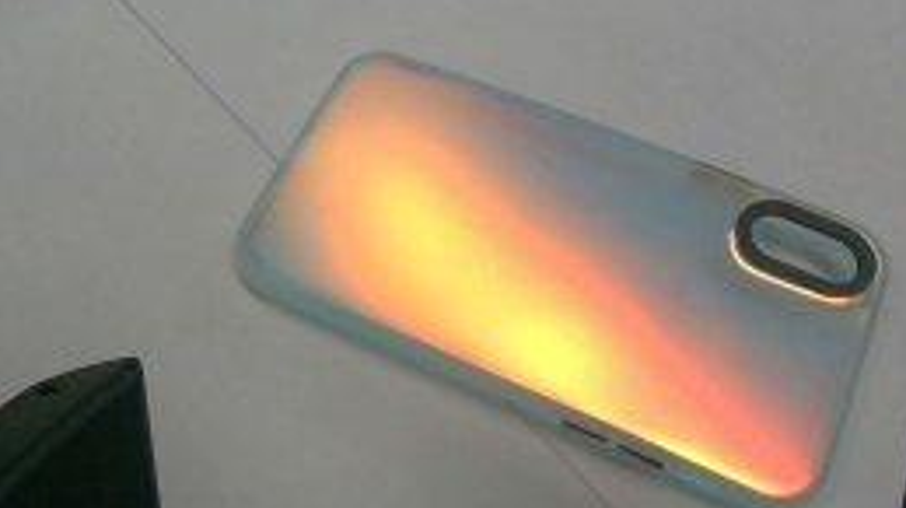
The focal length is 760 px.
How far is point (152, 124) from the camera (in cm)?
21.5
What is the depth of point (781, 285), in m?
0.184
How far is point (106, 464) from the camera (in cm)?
8.0
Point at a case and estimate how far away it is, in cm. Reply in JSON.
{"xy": [557, 268], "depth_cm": 19.0}
